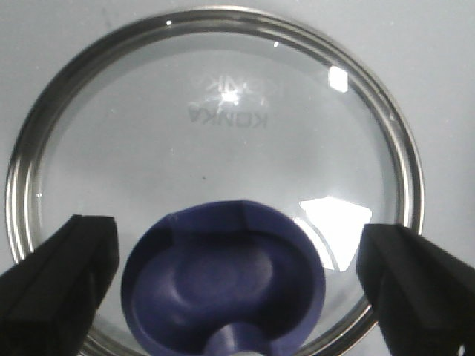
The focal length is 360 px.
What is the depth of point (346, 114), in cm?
15.8
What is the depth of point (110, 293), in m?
0.172
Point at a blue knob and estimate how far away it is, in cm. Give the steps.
Location: (223, 285)
Endpoints: (122, 278), (324, 278)
Size in pixels = 324 − 122 = 202 px
True size ≈ 6.1 cm
Distance from the camera = focal length × true size / size in pixels = 360 × 6.1 / 202 = 10.9 cm
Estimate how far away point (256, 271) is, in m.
0.117
